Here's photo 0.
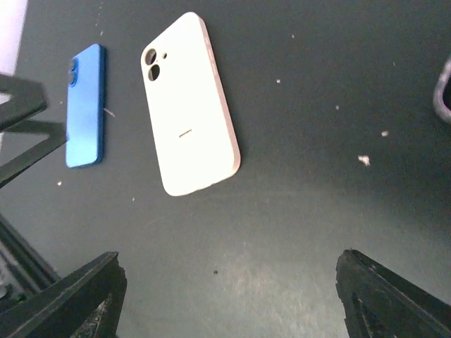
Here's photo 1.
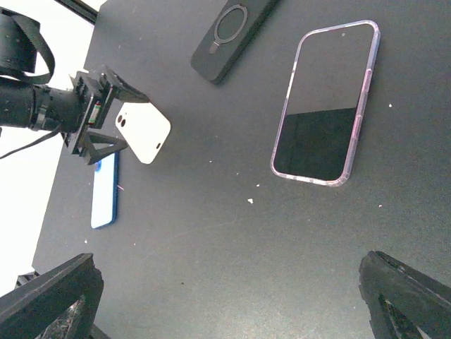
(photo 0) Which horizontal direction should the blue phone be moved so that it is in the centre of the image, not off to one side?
Right

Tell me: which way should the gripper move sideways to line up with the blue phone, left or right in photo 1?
Left

